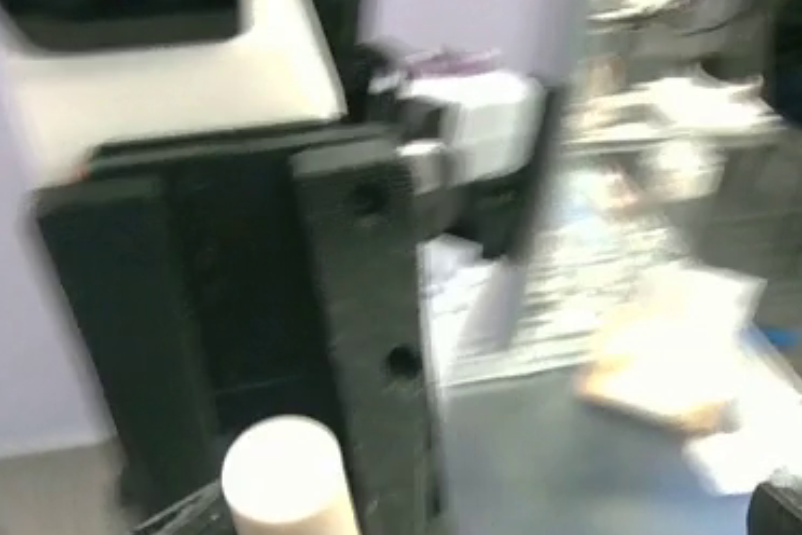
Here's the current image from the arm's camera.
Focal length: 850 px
required lateral move for the cap located at (294, 529)	Left
distance from camera to the cap located at (294, 529)	104 mm
